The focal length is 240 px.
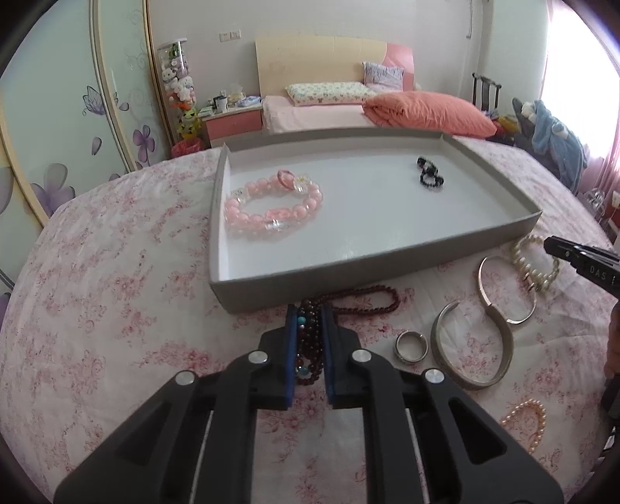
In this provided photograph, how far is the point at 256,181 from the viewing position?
8.91 inches

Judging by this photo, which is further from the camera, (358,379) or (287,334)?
(287,334)

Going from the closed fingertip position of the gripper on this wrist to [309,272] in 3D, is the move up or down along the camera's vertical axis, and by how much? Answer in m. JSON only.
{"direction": "up", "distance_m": 0.025}

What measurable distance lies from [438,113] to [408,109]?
0.587 ft

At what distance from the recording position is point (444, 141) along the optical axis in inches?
11.85

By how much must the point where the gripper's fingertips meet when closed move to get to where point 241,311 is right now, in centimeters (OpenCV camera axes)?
(-4.3, 0.2, 1.4)

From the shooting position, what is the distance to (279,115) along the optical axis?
1.336 m

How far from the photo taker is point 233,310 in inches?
5.58

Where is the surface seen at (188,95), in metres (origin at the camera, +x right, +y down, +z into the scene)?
(-0.963, -1.262, 1.420)

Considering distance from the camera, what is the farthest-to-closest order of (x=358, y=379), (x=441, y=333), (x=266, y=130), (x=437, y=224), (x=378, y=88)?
(x=378, y=88)
(x=266, y=130)
(x=437, y=224)
(x=441, y=333)
(x=358, y=379)

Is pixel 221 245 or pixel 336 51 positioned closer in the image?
pixel 221 245

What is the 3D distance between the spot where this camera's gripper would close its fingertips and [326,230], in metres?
0.084

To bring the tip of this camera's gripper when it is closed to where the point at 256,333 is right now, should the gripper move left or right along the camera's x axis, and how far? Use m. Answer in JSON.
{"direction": "left", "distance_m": 0.032}

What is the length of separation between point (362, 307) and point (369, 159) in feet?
0.674

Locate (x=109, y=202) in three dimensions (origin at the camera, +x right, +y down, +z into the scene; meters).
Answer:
(-0.295, -0.075, 0.254)

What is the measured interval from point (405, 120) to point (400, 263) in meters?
1.108

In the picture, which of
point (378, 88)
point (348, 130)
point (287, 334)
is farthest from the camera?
point (378, 88)

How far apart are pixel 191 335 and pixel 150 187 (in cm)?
23.9

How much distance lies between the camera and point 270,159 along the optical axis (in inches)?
10.73

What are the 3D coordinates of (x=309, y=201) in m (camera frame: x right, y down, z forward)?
(0.001, -0.045, 0.203)

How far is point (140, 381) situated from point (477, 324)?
232 millimetres

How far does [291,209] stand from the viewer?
0.203 m

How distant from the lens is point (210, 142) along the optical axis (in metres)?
1.636

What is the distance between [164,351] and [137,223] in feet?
0.537

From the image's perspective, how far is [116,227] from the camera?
0.212 meters

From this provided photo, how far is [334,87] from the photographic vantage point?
1542 mm

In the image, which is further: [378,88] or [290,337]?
[378,88]
